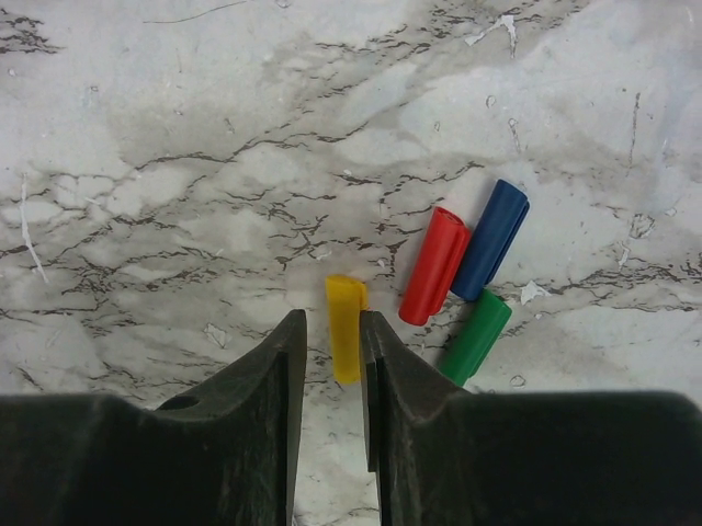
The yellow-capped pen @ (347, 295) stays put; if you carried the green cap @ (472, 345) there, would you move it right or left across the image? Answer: left
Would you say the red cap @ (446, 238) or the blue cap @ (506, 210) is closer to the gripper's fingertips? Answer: red cap
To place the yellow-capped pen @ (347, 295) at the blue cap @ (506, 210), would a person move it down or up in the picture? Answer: up
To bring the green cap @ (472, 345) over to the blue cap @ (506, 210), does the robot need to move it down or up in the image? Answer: up
